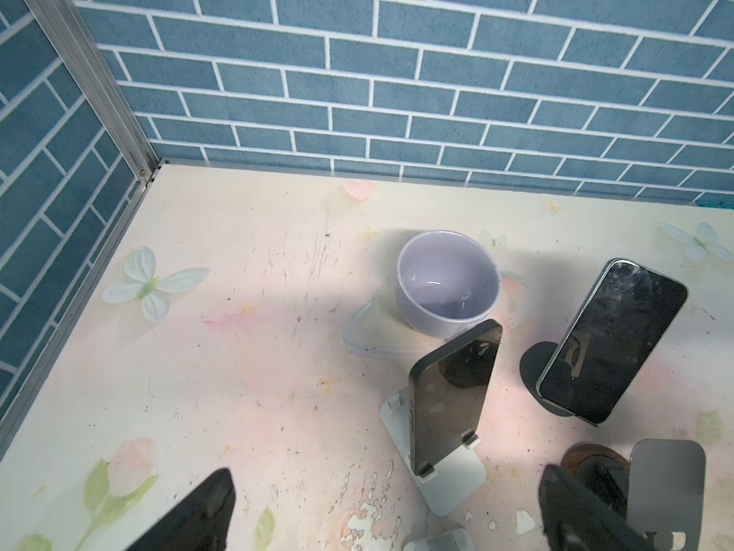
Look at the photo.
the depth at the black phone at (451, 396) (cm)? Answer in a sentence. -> The camera sees the black phone at (451, 396) at a depth of 20.9 cm.
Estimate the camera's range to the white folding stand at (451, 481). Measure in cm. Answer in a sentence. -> From where the picture was taken, the white folding stand at (451, 481) is about 28.2 cm away.
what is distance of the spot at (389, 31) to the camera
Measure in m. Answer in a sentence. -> From the viewpoint of this photo, the spot at (389, 31) is 0.419 m away.
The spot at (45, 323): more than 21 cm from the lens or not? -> Yep.
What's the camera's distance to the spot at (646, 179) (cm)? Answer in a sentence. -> In camera coordinates, the spot at (646, 179) has a depth of 56.2 cm.
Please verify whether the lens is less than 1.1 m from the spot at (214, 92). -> Yep.
